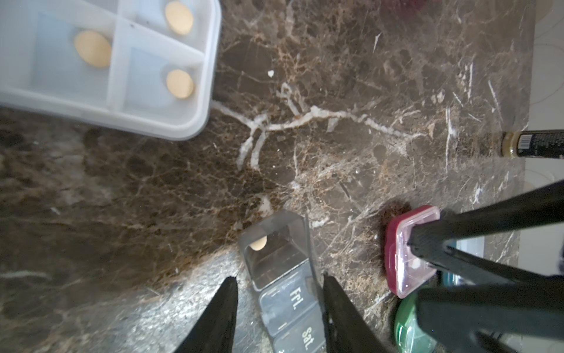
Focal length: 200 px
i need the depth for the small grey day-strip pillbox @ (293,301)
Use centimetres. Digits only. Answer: 11.2
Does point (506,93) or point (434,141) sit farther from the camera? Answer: point (506,93)
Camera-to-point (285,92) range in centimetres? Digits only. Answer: 12.5
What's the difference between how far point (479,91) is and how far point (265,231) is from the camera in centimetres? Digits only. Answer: 13.6
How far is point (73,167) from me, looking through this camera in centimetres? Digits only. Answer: 8.2
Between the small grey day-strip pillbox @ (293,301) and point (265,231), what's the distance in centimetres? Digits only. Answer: 4.0
